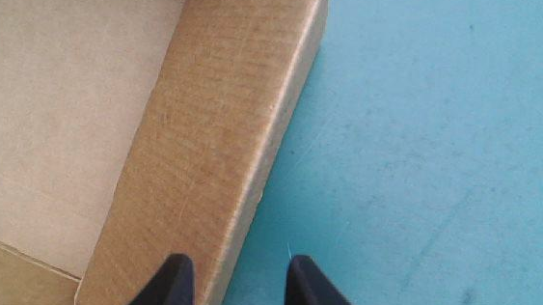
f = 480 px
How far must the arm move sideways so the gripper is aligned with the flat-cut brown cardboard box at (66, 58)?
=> Left by 0.101 m.
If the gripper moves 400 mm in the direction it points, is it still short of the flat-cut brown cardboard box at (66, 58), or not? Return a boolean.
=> False
